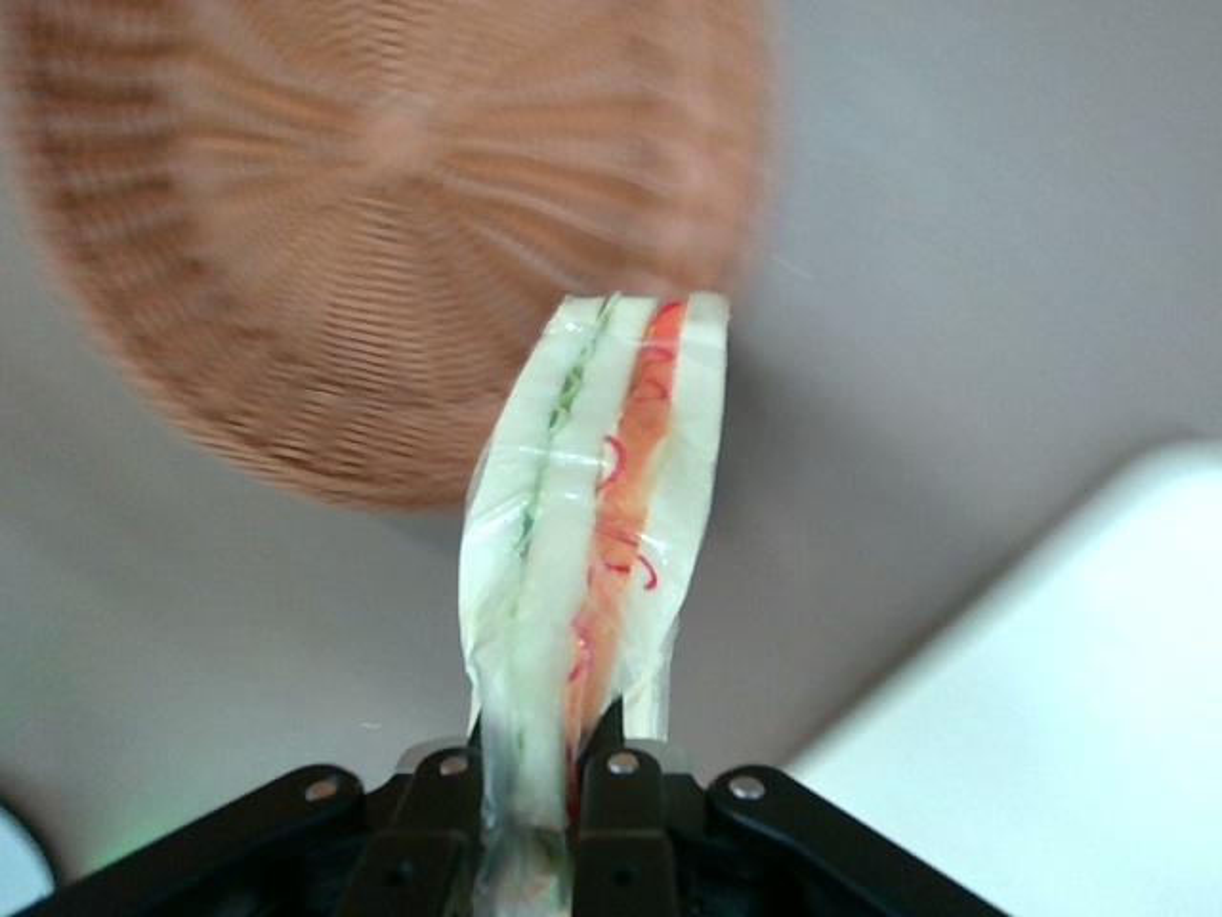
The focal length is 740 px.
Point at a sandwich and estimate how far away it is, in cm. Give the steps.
Position in the image: (594, 509)
Edge pixels: (459, 578), (676, 621)
Size in pixels = sqrt((676 - 459)^2 + (621 - 578)^2) = 221 px
True size: about 4.1 cm
Distance from the camera = focal length * true size / size in pixels = 740 * 4.1 / 221 = 13.7 cm
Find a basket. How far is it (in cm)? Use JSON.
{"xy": [342, 228], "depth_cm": 31.8}
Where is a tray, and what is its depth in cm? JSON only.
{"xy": [1070, 726], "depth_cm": 32.8}
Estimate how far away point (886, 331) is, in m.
0.30
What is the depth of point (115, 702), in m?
0.45
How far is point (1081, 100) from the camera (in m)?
0.26
